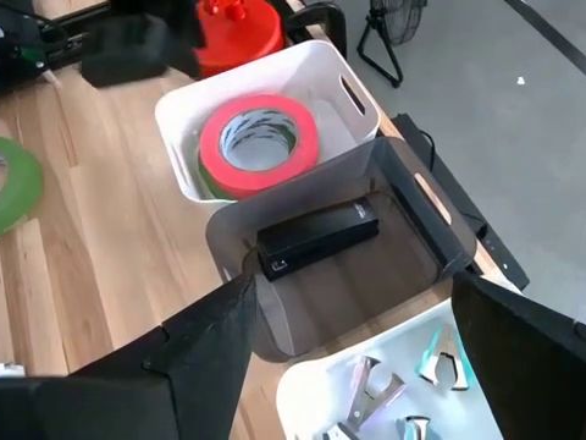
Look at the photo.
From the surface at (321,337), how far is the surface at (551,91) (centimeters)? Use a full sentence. The real-world distance between the surface at (321,337) and the surface at (551,91) is approximately 168.1 cm.
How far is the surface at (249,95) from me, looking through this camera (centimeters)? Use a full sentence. The distance between the lens and the surface at (249,95) is 42.9 cm.
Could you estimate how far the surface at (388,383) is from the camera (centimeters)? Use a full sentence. The photo places the surface at (388,383) at a depth of 32.2 cm.
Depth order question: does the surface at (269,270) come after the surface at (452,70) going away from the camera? No.
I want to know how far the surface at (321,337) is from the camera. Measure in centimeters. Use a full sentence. The surface at (321,337) has a depth from the camera of 36.4 cm.
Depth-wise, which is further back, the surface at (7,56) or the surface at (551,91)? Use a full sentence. Of the surface at (7,56) and the surface at (551,91), the camera is farther from the surface at (551,91).
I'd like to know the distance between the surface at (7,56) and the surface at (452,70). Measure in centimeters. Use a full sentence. The distance from the surface at (7,56) to the surface at (452,70) is 157.6 cm.
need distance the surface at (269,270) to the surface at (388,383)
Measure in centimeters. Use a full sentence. Going straight from the surface at (269,270) to the surface at (388,383) covers 14.7 cm.
